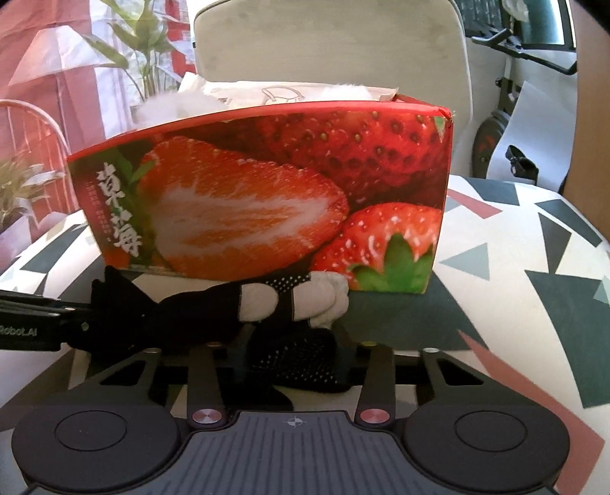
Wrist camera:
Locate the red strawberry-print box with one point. x=266, y=190
